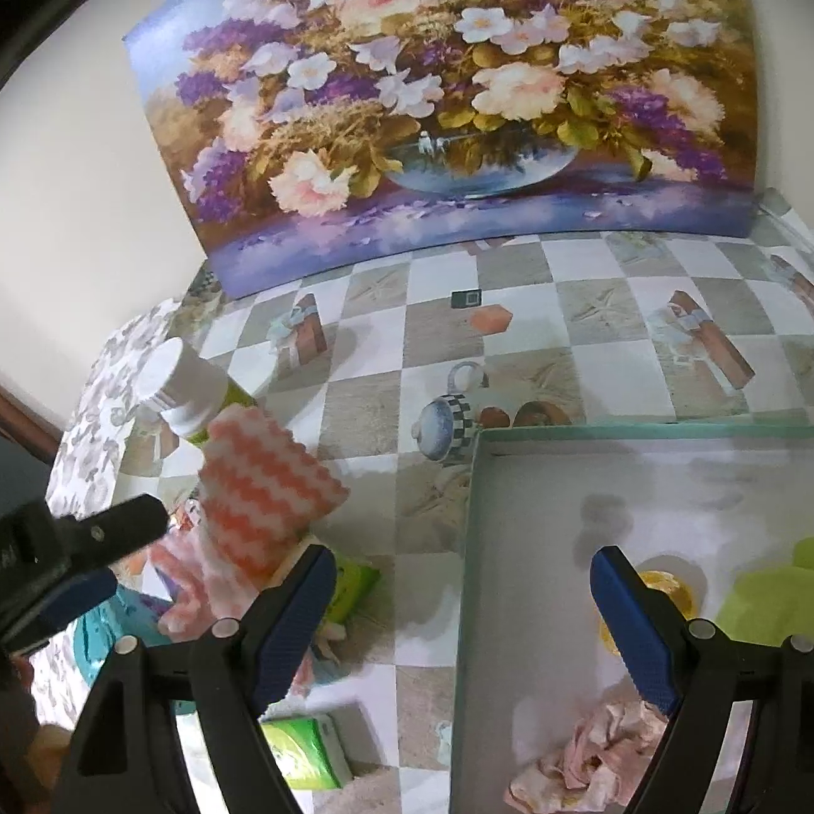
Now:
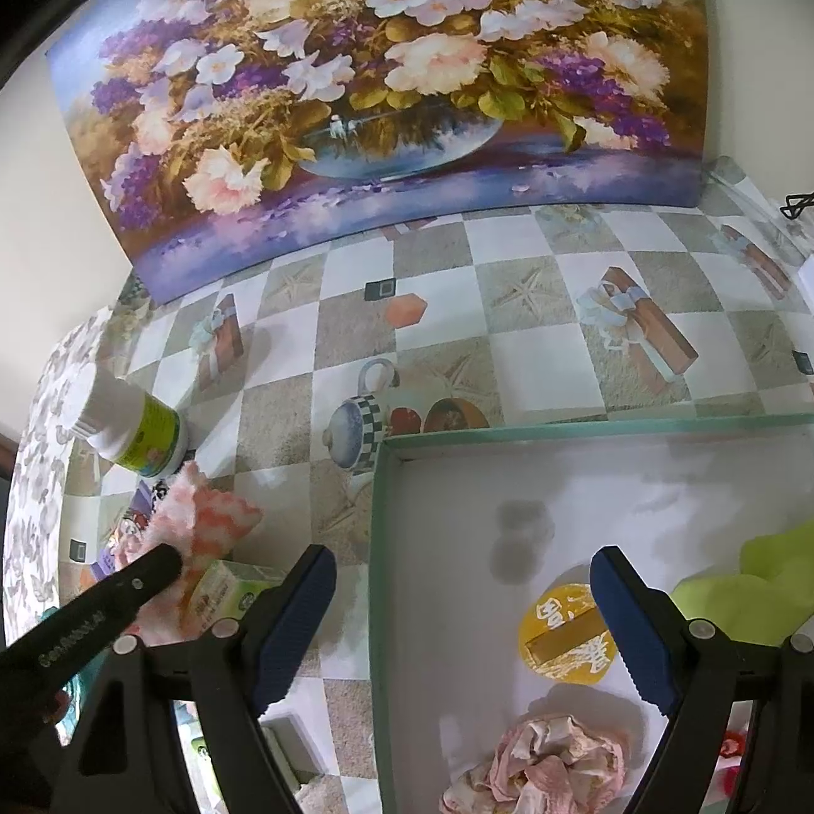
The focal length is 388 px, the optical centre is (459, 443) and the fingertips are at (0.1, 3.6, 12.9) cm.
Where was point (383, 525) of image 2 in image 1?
[477, 514]
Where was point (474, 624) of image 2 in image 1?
[557, 610]
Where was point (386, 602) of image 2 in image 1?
[474, 588]
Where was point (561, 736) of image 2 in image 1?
[633, 721]
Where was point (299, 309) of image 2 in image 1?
[386, 312]
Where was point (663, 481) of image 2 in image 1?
[728, 482]
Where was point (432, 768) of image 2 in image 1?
[502, 755]
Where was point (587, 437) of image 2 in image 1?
[661, 440]
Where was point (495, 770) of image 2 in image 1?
[572, 754]
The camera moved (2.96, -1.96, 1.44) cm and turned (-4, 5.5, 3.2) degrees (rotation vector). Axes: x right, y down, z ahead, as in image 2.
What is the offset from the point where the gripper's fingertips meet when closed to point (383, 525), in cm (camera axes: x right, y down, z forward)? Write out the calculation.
Match in image 1: (477, 514)
Lens distortion: small
With the camera's turn undone = (477, 514) rotated by (4, -5.5, -3.2) degrees = (443, 486)
Shift in x = 443 - 383 = 60 px
Pixels from centre = 443 - 459 = -16 px
Depth = (focal length * move right - pixels from centre * move ahead) / shift = (388 * 2.96 - (-16) * 1.44) / 60 = (1148.48 - (-23.04)) / 60 = 1171.52 / 60 = 19.5 cm
Right of the camera: about -3.9 cm
Down from the camera: about 4.3 cm
From the fingertips = (right, down, depth) - fingertips = (-3.9, 4.3, 19.5) - (0.1, 3.6, 12.9) = (-4.0, 0.7, 6.6) cm
Between the fingers? no
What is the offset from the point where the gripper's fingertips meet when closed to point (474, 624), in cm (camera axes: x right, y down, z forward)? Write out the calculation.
Match in image 1: (557, 610)
Lens distortion: significant, but it mostly cancels in the depth
With the camera's turn undone = (557, 610) rotated by (4, -5.5, -3.2) degrees = (524, 571)
Shift in y = 571 - 624 = -53 px
Pixels from centre = 571 - 443 = 128 px
Depth = (focal length * move down - pixels from centre * move ahead) / shift = (388 * (-1.96) - 128 * 1.44) / (-53) = (-760.48 - 184.32) / (-53) = -944.8 / (-53) = 17.8 cm
Right of the camera: about 0.8 cm
Down from the camera: about 9.0 cm
From the fingertips = (right, down, depth) - fingertips = (0.8, 9.0, 17.8) - (0.1, 3.6, 12.9) = (0.7, 5.4, 4.9) cm
Between the fingers? no
